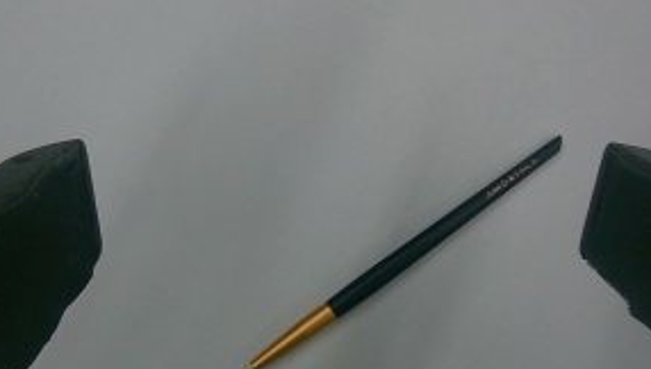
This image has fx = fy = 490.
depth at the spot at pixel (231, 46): 21.6 cm
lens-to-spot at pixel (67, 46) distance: 22.4 cm
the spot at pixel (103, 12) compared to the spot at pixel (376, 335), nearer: the spot at pixel (376, 335)
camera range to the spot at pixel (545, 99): 19.9 cm
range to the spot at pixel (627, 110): 19.5 cm
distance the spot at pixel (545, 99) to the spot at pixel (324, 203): 9.7 cm
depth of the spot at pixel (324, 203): 19.5 cm
